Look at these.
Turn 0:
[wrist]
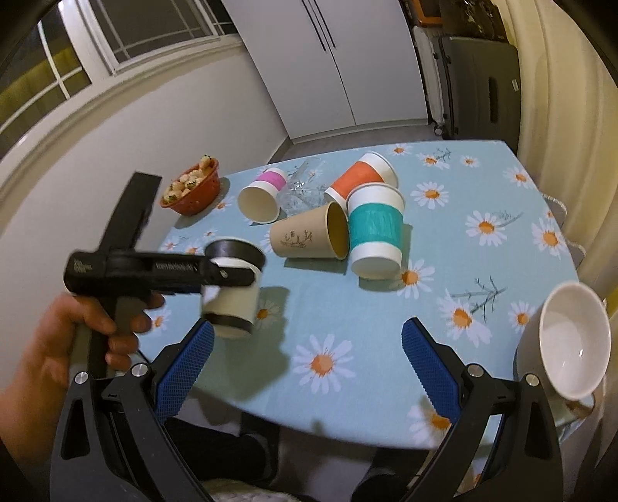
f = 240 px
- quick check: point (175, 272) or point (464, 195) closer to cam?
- It's point (175, 272).
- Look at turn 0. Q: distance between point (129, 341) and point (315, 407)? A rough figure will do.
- The distance is about 0.18m.
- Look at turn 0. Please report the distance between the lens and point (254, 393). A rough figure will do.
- Around 0.23m.
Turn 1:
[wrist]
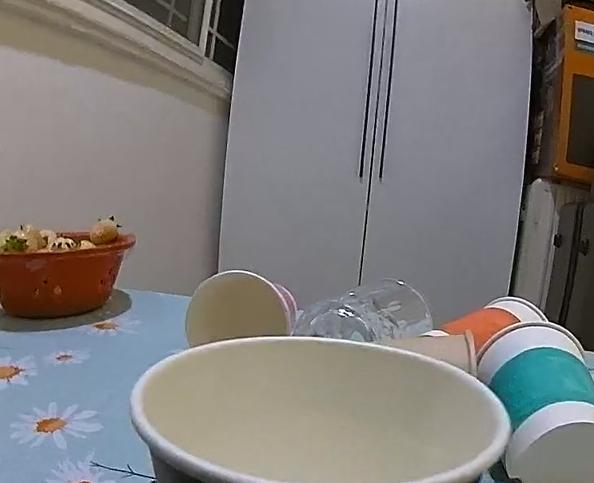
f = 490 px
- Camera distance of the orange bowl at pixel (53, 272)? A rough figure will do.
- 0.43m or so.
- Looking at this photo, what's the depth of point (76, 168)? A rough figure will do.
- I'd say 1.00m.
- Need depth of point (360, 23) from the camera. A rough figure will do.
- Point (360, 23) sits about 1.59m away.
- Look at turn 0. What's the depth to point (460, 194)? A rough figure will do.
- 0.29m.
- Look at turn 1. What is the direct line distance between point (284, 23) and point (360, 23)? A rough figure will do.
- 0.26m
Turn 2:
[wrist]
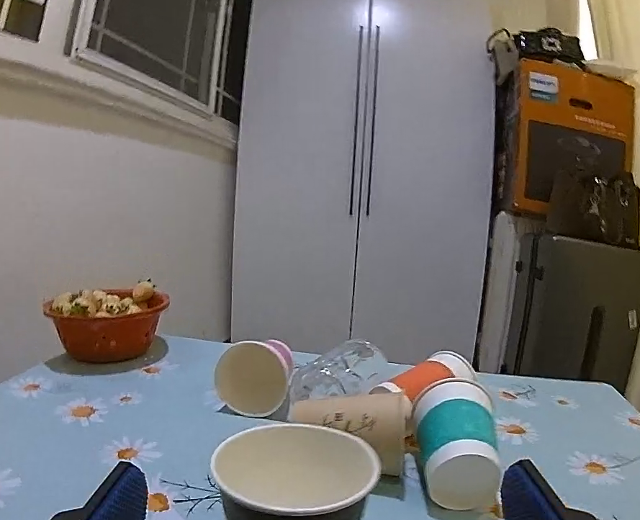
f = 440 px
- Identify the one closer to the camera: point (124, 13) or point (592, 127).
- That would be point (124, 13).
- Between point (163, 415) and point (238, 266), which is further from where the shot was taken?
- Point (238, 266) is more distant.
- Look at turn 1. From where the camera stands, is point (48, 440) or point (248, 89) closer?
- It looks like point (48, 440) is nearer.
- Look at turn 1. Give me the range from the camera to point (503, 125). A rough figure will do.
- Close to 1.51m.
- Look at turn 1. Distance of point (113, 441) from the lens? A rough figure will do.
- Point (113, 441) sits about 0.23m away.
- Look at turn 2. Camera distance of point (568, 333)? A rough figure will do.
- About 1.11m from the camera.
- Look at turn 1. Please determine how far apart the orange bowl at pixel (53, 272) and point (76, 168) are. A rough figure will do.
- It comes to 0.65m.
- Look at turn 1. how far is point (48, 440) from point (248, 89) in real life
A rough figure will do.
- I'd say 1.61m.
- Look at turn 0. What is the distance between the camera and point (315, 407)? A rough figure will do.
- Around 0.20m.
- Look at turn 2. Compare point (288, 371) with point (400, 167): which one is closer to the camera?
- It looks like point (288, 371) is nearer.
